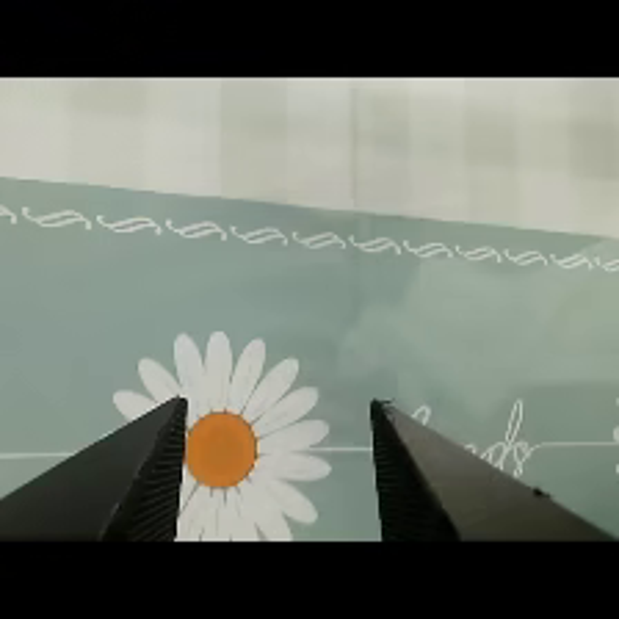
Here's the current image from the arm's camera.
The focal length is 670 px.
the spot at pixel (498,388) distance to camera:
15.5 inches.
depth at the spot at pixel (374,227):
15.0 inches.
camera depth of the spot at pixel (565,462):
15.9 inches.
viewer distance to the spot at pixel (355,379):
14.4 inches.
measured depth of the spot at pixel (255,504):
13.3 inches.
the spot at pixel (255,504) → the spot at pixel (565,462) length:
7.7 inches.
the spot at pixel (374,227) / the spot at pixel (498,388) distance:
4.8 inches.
the spot at pixel (280,117) camera depth:
14.5 inches.
